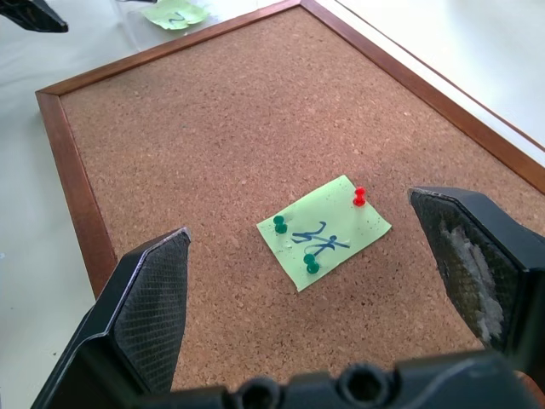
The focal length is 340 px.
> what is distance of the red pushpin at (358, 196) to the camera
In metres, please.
0.231
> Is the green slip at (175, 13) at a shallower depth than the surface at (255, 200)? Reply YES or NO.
NO
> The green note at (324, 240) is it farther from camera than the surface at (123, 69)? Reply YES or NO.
NO
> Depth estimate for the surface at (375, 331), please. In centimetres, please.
18.7
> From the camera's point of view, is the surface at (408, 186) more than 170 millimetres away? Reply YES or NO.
YES
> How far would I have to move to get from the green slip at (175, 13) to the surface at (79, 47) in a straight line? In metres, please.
0.110
